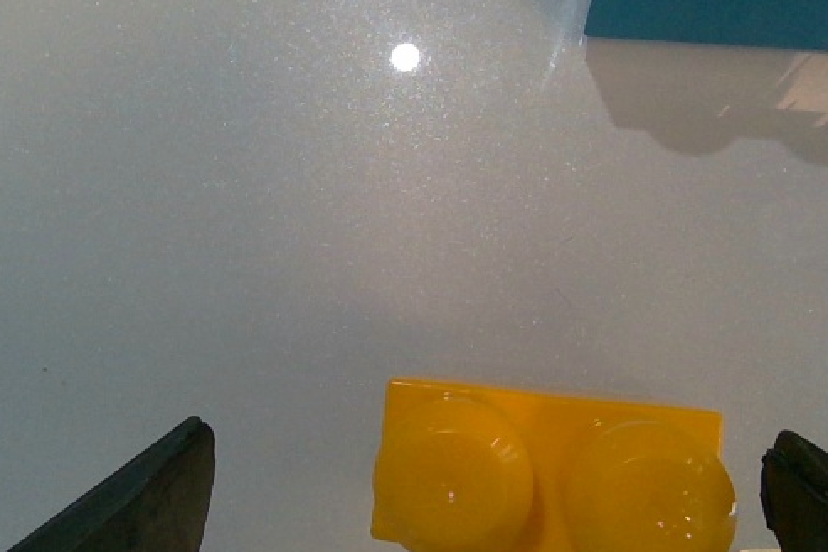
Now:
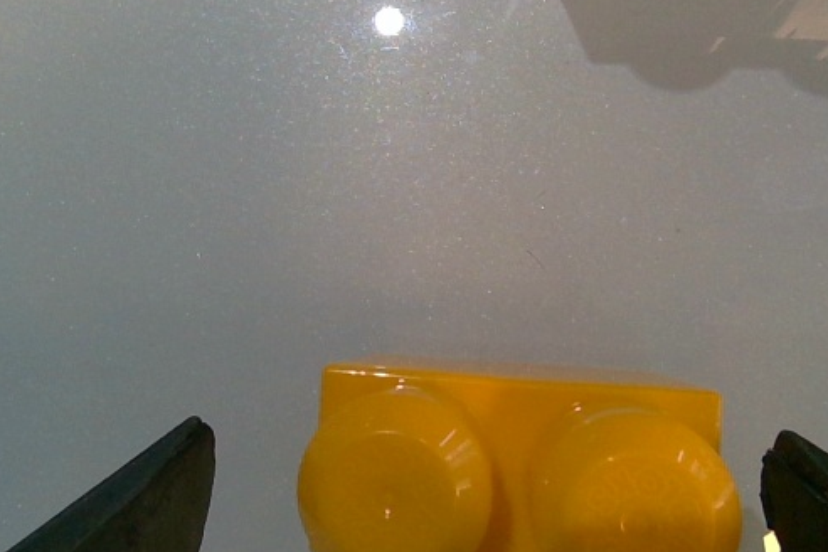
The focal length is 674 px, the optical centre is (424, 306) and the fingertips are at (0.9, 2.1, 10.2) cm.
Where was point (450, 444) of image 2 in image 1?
[499, 445]
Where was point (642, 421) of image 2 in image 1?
[657, 432]
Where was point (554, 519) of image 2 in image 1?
[584, 508]
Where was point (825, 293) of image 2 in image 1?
[815, 335]
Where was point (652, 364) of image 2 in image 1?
[665, 391]
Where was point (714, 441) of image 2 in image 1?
[716, 453]
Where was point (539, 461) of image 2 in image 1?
[570, 463]
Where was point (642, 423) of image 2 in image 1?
[657, 434]
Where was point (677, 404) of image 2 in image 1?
[686, 421]
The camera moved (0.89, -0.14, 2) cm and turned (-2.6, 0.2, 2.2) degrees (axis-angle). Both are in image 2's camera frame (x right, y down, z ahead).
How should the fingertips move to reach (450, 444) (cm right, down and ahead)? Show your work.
Same point in image 1: (499, 445)
Lens distortion: small
With the camera's turn undone = (499, 445) rotated by (2.6, -0.2, -2.2) degrees = (501, 410)
Disparity in x = 501 − 450 = 51 px
Pixels from centre = 501 − 424 = 77 px
Depth = (focal length × move right − pixels from centre × move ahead) ÷ disparity = (674 × 0.89 − 77 × 2) ÷ 51 = (599.86 − 154) ÷ 51 = 445.86 ÷ 51 = 8.7 cm
Right of the camera = (x − centre x) × depth ÷ focal length = (450 − 424) × 8.7 ÷ 674 = 0.3 cm
Down from the camera = (y − centre y) × depth ÷ focal length = (444 − 306) × 8.7 ÷ 674 = 1.8 cm
From the fingertips = (right, down, depth) − fingertips = (0.3, 1.8, 8.7) − (0.9, 2.1, 10.2) = (-0.6, -0.3, -1.5) cm
Would the fingertips close on that exact spot? yes
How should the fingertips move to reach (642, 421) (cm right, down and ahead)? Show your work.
Same point in image 1: (657, 432)
Lens distortion: small
With the camera's turn undone = (657, 432) rotated by (2.6, -0.2, -2.2) degrees = (657, 392)
Disparity in y = 392 − 421 = -29 px
Pixels from centre = 392 − 306 = 86 px
Depth = (focal length × move down − pixels from centre × move ahead) ÷ disparity = (674 × (-0.14) − 86 × 2) ÷ (-29) = (-94.36 − 172) ÷ (-29) = -266.36 ÷ (-29) = 9.2 cm
Right of the camera = (x − centre x) × depth ÷ focal length = (642 − 424) × 9.2 ÷ 674 = 3.0 cm
Down from the camera = (y − centre y) × depth ÷ focal length = (421 − 306) × 9.2 ÷ 674 = 1.6 cm
From the fingertips = (right, down, depth) − fingertips = (3.0, 1.6, 9.2) − (0.9, 2.1, 10.2) = (2.1, -0.5, -1.0) cm
Would the fingertips close on that exact spot? maybe
